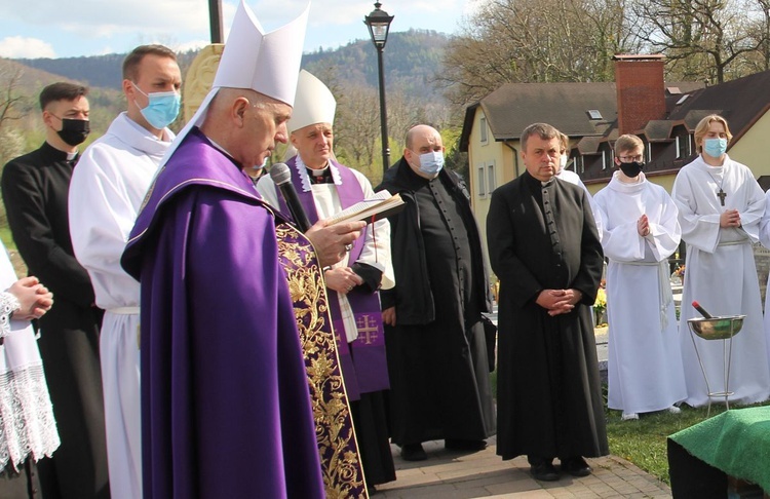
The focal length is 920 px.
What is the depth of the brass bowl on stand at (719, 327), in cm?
602.3
